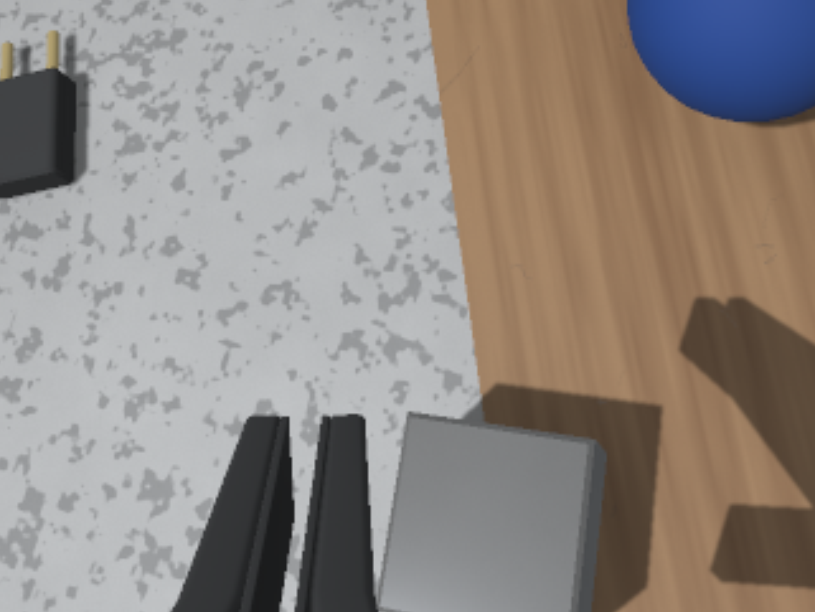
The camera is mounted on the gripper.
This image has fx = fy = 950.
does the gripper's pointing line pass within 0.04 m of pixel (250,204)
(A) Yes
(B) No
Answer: B
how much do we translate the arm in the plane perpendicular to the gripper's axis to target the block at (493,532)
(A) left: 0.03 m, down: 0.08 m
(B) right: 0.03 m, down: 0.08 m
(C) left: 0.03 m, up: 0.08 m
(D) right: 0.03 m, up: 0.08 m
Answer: B
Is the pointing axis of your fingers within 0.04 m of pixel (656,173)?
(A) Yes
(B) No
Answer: B
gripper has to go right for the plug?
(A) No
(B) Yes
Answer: A
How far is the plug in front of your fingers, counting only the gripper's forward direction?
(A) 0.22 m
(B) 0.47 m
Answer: A
